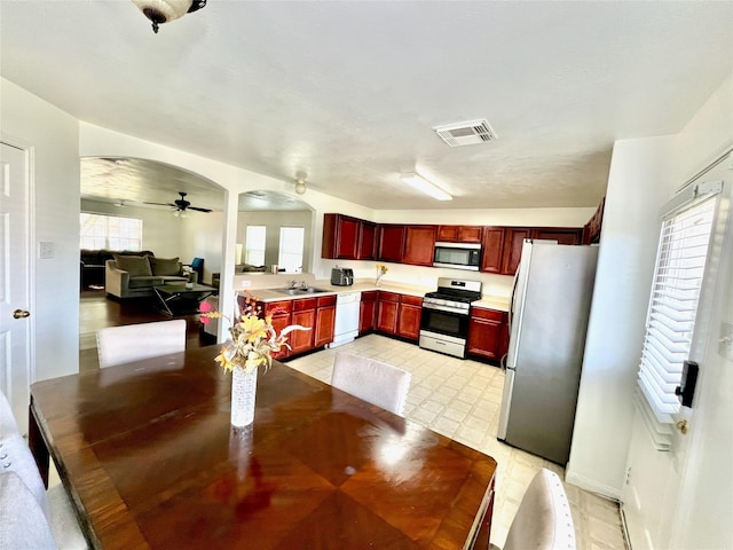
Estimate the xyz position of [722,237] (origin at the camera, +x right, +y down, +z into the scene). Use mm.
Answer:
(1325, -139, 1152)

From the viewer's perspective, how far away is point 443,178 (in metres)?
3.24

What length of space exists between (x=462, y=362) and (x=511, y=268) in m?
1.52

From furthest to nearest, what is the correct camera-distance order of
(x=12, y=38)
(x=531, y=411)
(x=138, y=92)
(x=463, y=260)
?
(x=463, y=260) → (x=531, y=411) → (x=138, y=92) → (x=12, y=38)

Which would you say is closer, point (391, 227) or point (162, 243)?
point (391, 227)

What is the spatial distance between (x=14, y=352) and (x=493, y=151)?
3.60 metres

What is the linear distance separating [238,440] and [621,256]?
236 cm

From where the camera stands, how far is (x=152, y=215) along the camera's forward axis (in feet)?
30.1

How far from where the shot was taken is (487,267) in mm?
4648

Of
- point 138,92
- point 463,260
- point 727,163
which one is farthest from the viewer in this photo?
point 463,260

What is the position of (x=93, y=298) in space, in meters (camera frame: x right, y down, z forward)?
(-5.87, 0.50, 6.64)

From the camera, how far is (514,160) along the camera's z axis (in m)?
2.54

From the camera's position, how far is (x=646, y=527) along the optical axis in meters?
1.48

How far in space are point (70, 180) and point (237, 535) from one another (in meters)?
2.81

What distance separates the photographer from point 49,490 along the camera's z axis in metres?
1.23

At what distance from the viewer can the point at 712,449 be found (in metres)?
1.05

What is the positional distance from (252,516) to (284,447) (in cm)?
29

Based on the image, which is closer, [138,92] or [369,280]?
[138,92]

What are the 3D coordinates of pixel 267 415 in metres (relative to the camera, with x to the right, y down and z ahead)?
(-0.42, 0.59, 1.31)

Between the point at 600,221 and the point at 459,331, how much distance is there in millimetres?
2554

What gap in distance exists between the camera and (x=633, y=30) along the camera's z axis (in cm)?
107

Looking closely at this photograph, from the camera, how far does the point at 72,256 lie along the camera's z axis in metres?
2.41

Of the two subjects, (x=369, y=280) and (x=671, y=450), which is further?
(x=369, y=280)
